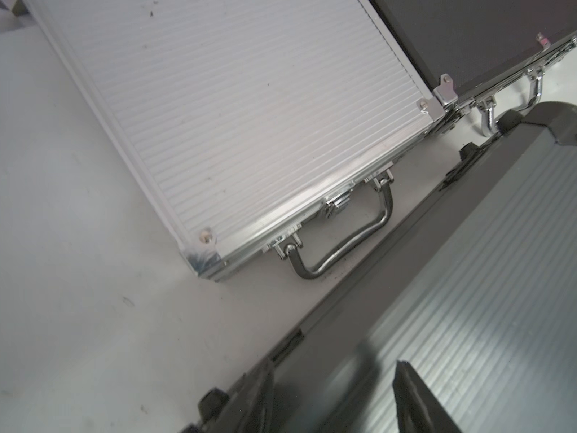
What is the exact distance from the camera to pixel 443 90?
0.172m

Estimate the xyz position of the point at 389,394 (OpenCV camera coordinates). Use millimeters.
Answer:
(46, 76, 105)

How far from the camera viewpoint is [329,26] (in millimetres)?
163

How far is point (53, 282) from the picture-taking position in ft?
0.551

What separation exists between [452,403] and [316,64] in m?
0.187

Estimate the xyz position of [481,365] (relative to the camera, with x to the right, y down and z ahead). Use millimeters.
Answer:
(93, 67, 108)

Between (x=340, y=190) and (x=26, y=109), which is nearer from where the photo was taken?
(x=340, y=190)

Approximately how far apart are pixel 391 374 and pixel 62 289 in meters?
0.202

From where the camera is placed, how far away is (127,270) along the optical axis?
17.3cm

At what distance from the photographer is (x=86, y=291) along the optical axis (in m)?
0.169

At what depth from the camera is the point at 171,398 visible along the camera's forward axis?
163 millimetres

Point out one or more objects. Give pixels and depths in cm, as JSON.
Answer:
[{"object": "small silver case", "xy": [239, 123], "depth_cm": 13.5}]

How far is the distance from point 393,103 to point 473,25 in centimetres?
12.1

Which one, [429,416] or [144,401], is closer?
[429,416]

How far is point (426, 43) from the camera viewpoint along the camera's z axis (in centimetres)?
18.0

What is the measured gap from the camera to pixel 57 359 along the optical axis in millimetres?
161

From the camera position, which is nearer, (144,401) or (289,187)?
(289,187)

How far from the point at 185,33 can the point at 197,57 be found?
0.015 meters
